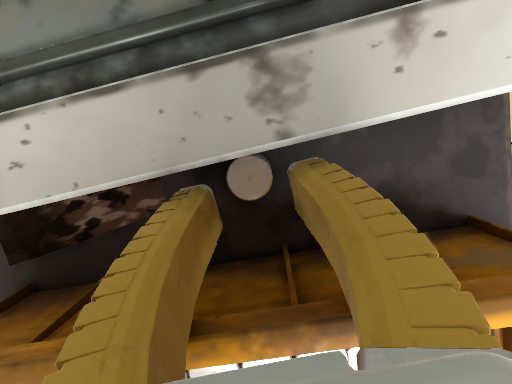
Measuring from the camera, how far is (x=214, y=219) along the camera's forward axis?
6.41 inches

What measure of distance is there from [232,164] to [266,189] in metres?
0.026

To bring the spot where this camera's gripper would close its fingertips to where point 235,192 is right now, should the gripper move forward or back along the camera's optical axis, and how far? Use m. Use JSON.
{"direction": "forward", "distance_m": 0.028}

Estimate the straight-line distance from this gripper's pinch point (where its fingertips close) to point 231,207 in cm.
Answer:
6.8

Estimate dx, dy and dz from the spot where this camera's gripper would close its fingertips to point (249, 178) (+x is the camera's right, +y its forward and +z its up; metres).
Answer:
(-0.003, 0.026, 0.012)

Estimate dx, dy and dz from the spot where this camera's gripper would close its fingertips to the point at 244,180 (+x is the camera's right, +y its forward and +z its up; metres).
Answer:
(-0.006, 0.027, 0.011)

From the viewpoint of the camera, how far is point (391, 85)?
0.131 m

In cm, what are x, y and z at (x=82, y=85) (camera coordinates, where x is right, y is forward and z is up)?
(-8.3, 14.8, 5.1)

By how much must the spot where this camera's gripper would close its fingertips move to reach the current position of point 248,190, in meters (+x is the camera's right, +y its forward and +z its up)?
(-0.004, 0.028, 0.005)

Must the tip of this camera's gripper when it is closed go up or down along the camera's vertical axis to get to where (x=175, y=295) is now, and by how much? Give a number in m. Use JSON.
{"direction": "down", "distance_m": 0.031}

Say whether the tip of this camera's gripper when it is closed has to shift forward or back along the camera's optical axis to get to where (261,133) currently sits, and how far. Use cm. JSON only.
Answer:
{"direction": "back", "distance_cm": 3.3}

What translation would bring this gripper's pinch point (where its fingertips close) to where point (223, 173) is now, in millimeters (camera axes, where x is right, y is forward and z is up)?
(-23, 62, 18)

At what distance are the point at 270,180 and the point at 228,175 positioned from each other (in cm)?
2.6

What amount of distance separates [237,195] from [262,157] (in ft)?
0.104

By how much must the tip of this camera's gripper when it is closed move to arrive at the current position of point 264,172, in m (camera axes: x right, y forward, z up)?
(0.006, 0.026, 0.016)

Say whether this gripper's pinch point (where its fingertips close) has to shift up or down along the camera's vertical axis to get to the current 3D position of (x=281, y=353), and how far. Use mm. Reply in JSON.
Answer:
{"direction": "down", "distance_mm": 58}

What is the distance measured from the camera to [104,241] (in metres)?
0.242

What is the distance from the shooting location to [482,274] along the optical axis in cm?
15.4

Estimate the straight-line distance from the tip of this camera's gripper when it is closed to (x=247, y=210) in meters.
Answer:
0.067

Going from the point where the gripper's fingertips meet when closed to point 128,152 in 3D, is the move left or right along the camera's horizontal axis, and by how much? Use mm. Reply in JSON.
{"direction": "left", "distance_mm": 56}
